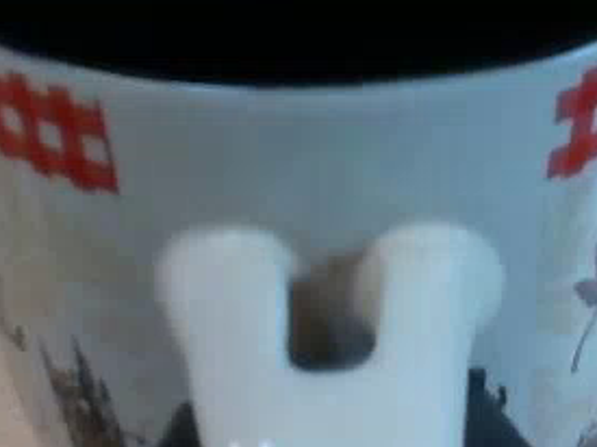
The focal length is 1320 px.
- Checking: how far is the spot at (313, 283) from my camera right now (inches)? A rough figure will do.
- ~4 in
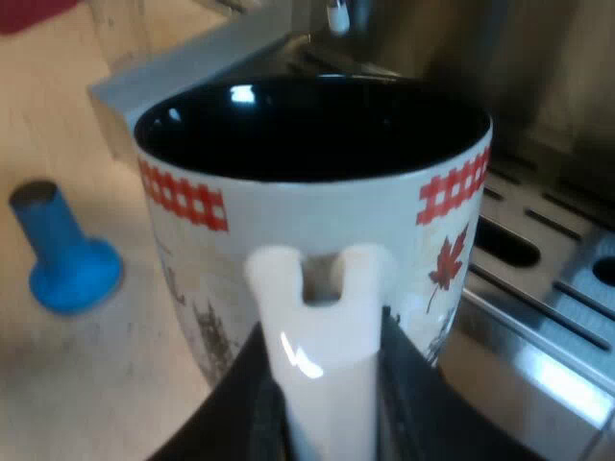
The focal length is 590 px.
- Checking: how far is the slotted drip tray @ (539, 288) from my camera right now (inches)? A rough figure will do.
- ~12 in
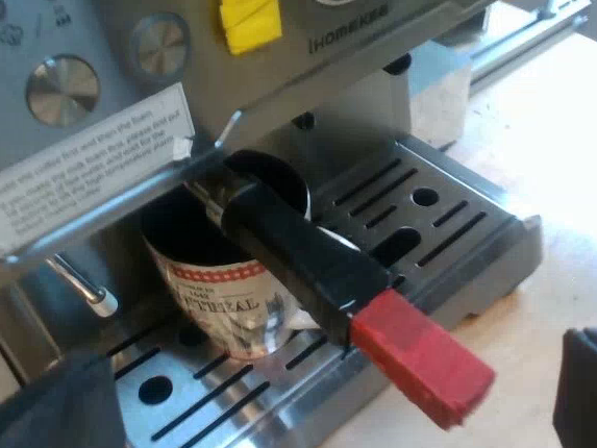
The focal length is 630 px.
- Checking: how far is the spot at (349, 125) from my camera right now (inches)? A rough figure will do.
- ~18 in
